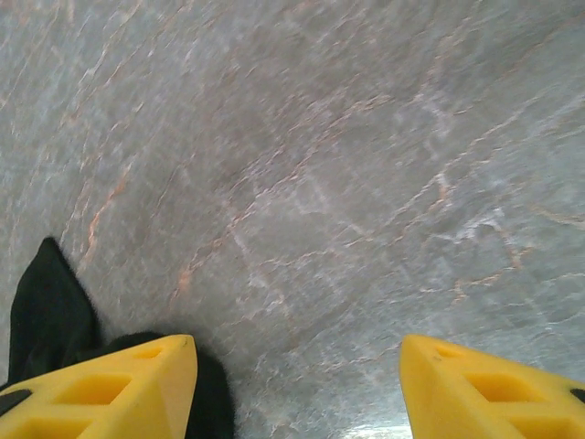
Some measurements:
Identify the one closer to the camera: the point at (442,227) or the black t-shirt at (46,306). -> the point at (442,227)
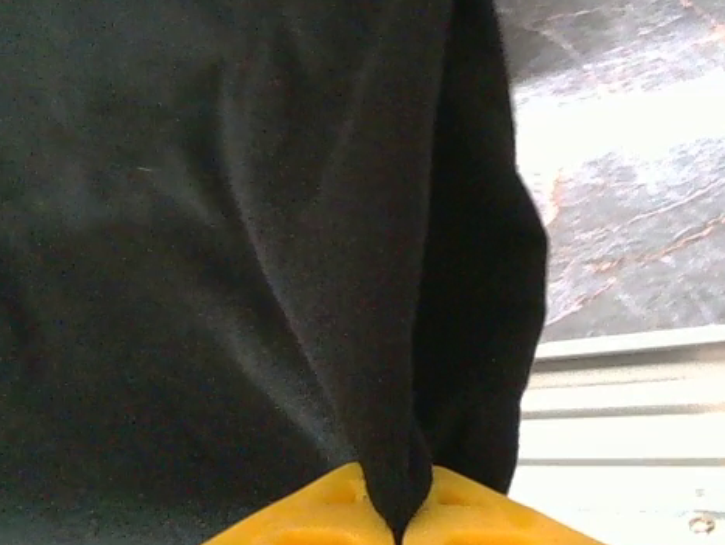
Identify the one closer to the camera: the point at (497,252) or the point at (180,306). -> the point at (497,252)
